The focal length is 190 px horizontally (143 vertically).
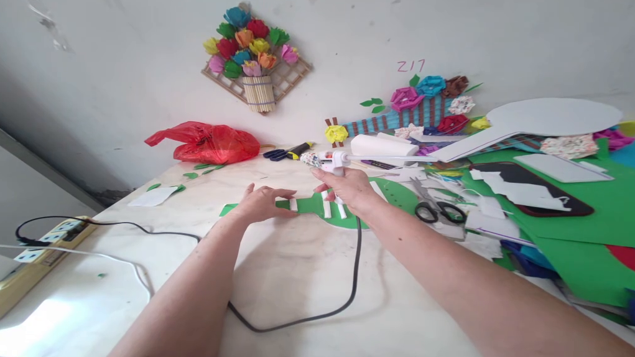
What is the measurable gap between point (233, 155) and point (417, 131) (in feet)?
1.79

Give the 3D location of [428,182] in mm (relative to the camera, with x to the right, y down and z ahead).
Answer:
(220, 13, 418)

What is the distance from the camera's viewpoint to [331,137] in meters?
0.62

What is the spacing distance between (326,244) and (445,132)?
552 mm

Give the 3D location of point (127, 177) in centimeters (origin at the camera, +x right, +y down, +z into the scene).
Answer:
(-94.5, -0.9, 87.8)

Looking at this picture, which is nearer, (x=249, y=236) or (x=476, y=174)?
(x=249, y=236)

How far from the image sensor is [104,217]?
0.38 metres

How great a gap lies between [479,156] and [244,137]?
1.997 feet

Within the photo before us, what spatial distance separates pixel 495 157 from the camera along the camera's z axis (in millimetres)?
455

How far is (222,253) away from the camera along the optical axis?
22.5 cm

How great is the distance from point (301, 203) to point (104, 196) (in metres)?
1.47

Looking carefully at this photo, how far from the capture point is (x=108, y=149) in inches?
29.82

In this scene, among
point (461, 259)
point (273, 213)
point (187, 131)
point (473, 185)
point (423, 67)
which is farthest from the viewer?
point (187, 131)

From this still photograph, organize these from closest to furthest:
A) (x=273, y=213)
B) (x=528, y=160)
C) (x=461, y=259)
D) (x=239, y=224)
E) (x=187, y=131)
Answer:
(x=461, y=259)
(x=239, y=224)
(x=273, y=213)
(x=528, y=160)
(x=187, y=131)

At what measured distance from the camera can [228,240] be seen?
0.785ft

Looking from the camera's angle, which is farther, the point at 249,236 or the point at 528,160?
the point at 528,160

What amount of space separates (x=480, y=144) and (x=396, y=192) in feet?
0.73

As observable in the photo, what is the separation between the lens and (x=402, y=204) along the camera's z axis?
37.3 centimetres

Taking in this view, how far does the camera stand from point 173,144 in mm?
694

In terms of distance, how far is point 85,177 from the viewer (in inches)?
37.27

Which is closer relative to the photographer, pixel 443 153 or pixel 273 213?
pixel 273 213

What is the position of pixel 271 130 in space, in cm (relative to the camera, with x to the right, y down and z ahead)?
(-16.3, -22.1, 68.4)

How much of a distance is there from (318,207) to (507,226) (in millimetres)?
276
